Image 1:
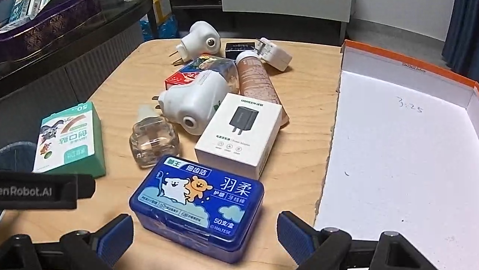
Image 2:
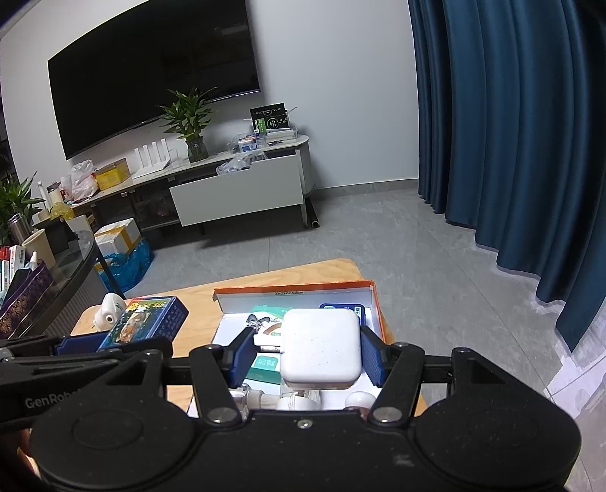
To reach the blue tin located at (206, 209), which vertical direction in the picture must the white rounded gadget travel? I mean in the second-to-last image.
down
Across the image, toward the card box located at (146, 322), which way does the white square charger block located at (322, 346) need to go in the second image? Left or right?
left
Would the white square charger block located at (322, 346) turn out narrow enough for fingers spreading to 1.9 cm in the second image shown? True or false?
false
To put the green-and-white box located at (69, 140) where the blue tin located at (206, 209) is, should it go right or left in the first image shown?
right
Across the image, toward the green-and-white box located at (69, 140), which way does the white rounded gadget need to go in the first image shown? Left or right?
left
